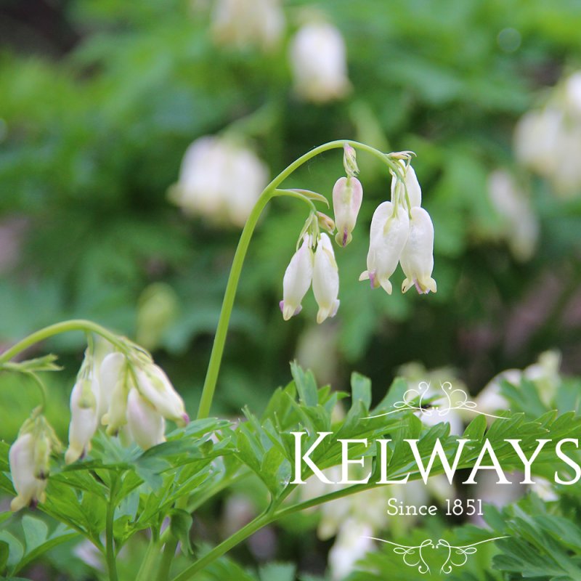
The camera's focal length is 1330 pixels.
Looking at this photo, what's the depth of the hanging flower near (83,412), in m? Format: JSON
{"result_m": 0.303}

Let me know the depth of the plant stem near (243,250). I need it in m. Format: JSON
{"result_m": 0.316}

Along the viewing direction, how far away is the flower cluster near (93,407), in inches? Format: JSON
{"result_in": 12.0}

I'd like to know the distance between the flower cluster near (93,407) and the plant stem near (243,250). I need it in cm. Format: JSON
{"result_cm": 5.1}

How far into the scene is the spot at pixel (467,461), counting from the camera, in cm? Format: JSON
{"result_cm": 31.5}

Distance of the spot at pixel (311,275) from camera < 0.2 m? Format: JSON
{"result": false}

